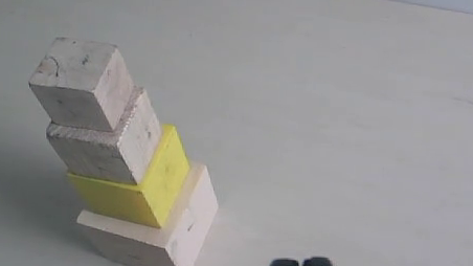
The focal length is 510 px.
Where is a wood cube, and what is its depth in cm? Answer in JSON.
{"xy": [81, 82], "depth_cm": 29.9}
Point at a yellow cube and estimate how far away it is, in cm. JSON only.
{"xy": [143, 202], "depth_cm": 37.4}
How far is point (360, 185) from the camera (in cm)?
52.0
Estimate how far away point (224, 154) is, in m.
0.548
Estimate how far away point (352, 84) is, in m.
0.596
